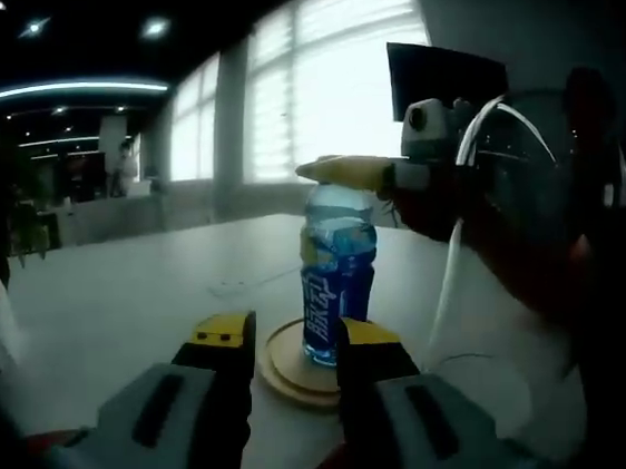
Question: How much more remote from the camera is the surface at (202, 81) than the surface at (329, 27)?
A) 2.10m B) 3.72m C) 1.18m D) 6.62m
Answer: C

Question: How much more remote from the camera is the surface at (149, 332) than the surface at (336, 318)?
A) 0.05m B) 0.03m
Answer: A

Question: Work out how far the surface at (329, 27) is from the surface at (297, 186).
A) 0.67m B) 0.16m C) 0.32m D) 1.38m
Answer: D

